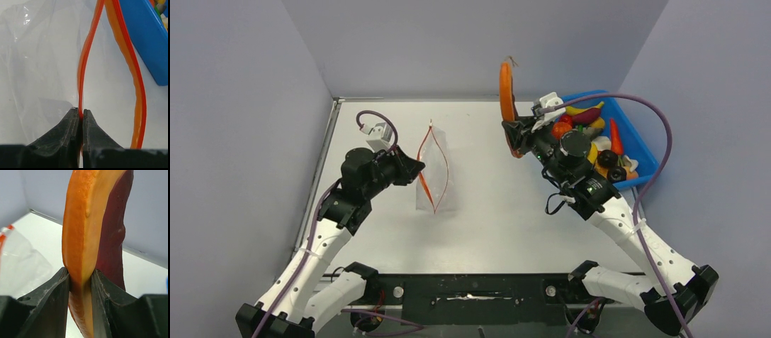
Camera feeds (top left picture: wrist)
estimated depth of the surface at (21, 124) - 364 millimetres
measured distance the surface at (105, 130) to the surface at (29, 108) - 195 millimetres
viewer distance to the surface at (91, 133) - 92 millimetres
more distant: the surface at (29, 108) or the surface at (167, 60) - the surface at (167, 60)
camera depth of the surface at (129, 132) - 493 millimetres
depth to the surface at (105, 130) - 457 millimetres
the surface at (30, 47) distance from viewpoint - 421 millimetres
